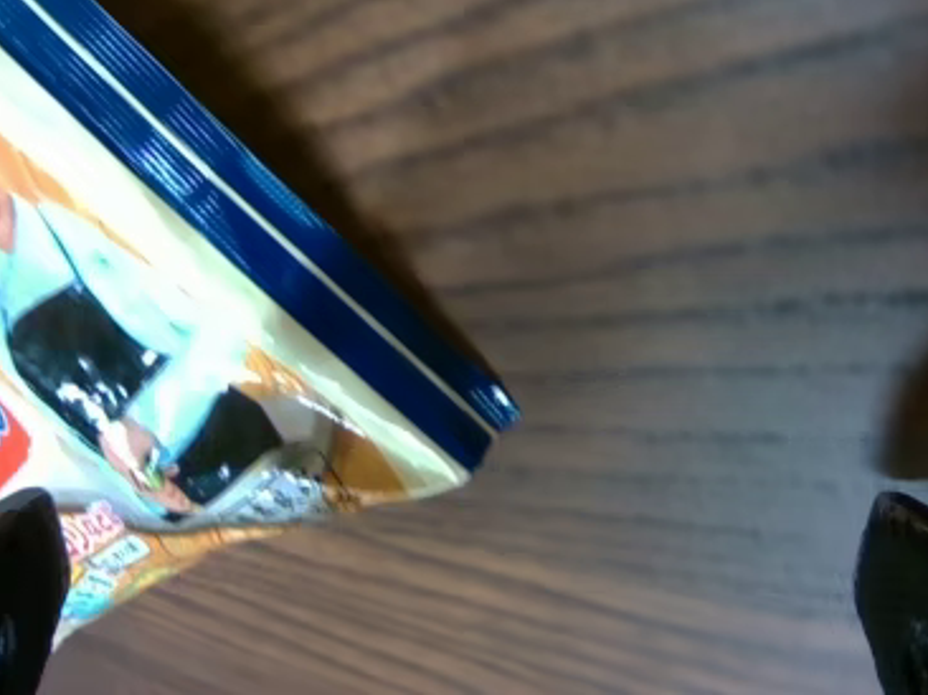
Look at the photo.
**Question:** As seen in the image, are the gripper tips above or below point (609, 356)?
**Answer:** Below

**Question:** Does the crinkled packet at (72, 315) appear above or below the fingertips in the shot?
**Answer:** Above

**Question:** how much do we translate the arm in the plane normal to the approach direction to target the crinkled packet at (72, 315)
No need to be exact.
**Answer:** Left: 6cm and up: 1cm

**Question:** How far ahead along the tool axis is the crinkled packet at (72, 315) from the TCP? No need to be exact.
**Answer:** 4cm

